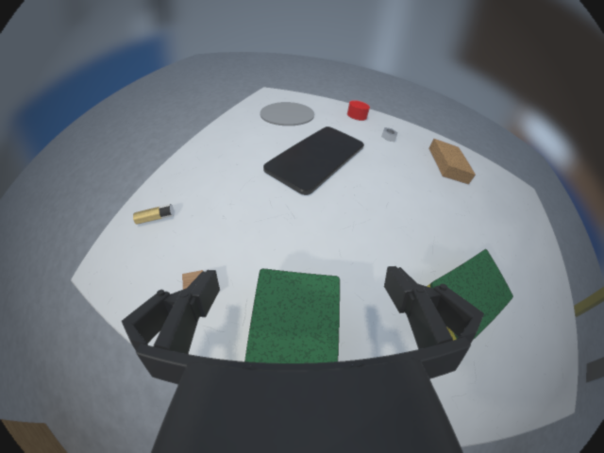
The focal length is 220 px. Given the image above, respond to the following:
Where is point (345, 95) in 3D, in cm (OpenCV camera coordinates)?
(51.1, -152.1, 225.2)

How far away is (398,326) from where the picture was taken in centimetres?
17.1

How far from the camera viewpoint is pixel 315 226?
22.9 centimetres

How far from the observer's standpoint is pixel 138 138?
1.556 metres

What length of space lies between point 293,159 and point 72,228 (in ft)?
5.616

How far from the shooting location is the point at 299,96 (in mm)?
435

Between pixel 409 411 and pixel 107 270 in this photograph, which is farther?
pixel 107 270

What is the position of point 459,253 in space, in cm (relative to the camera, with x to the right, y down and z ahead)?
(19.0, 3.2, 22.1)

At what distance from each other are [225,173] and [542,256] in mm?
544

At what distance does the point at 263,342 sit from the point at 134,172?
173.5cm

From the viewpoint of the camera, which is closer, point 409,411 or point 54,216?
point 409,411

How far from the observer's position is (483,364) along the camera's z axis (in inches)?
5.59

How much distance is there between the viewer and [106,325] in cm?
68.3

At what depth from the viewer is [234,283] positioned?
0.186m

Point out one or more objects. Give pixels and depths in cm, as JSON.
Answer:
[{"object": "battery", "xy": [153, 213], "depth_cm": 20.7}, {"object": "coaster", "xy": [287, 113], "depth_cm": 36.9}, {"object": "sponge", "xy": [294, 318], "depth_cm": 13.6}, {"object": "box", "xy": [451, 161], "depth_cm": 29.4}, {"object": "phone", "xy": [313, 159], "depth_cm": 28.2}, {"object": "cylinder", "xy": [358, 110], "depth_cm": 36.8}]

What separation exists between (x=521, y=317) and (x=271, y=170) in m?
0.381

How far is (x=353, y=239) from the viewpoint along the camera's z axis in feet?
0.732
